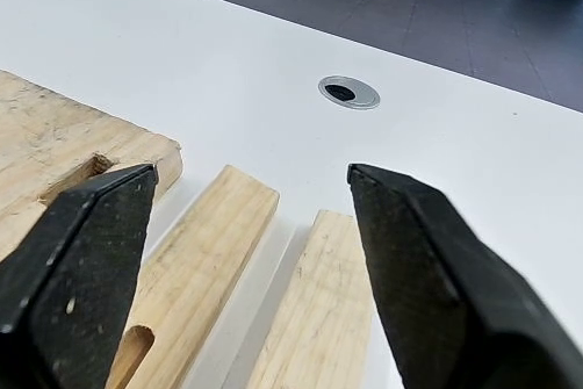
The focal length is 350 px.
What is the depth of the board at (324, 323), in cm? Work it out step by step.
Real span ≈ 3.4 cm
Edges: (279, 306), (367, 341)
Span in the image = sqrt((367 - 279)^2 + (341 - 306)^2) = 95 px
Distance = focal length * real span / span in the image = 350 * 3.4 / 95 = 12.5 cm
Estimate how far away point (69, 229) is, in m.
0.062
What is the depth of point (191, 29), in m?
0.389
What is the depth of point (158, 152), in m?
0.189
